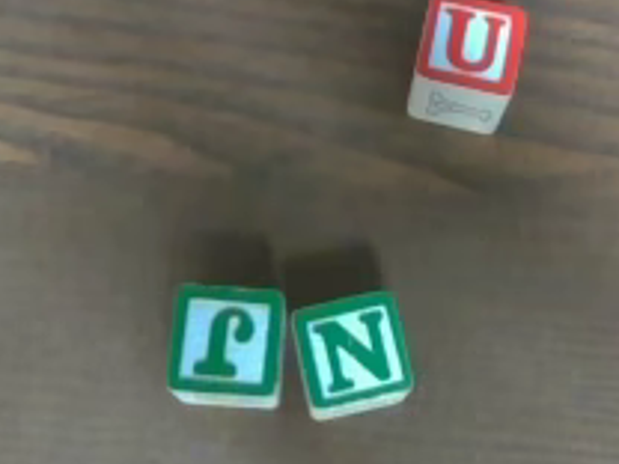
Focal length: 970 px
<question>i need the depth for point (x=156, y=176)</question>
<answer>313 mm</answer>
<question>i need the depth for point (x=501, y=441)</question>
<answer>289 mm</answer>
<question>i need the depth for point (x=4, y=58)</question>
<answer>325 mm</answer>
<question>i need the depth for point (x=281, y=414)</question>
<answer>292 mm</answer>
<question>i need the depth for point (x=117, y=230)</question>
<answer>309 mm</answer>
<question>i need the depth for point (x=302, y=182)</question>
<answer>313 mm</answer>
